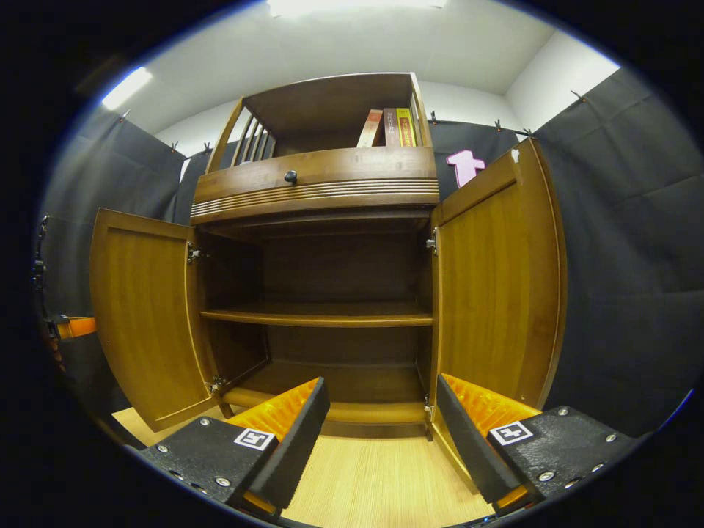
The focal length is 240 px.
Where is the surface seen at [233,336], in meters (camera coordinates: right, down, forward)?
(-0.403, 0.271, 0.687)

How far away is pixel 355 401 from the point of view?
1.917ft

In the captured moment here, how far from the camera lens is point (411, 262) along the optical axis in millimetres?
859

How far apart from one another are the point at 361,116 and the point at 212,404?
1296 mm

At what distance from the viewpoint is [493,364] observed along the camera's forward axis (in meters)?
0.217

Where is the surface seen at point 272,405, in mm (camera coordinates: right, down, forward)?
(-46, 87, 102)

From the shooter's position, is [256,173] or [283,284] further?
[283,284]

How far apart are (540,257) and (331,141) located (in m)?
1.067

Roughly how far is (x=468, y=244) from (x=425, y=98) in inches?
75.27

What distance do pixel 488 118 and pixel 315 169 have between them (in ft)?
6.030

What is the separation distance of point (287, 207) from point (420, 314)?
0.391 meters

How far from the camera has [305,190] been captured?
0.459 m

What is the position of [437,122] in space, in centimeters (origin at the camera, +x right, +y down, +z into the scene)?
(47.6, -95.2, 109.0)

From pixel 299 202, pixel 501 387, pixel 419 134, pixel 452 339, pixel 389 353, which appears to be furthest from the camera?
pixel 389 353

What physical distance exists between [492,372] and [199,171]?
1597 mm

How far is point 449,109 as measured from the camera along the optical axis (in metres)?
1.380

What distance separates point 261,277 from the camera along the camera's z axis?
2.990 ft

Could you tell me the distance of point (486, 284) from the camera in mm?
253

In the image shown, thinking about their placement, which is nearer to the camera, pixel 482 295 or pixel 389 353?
pixel 482 295

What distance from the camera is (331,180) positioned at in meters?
0.455

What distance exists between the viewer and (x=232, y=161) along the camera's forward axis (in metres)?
0.666

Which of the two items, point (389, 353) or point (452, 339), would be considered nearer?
point (452, 339)

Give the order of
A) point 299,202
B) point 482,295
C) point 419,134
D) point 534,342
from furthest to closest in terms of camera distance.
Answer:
point 419,134, point 299,202, point 482,295, point 534,342
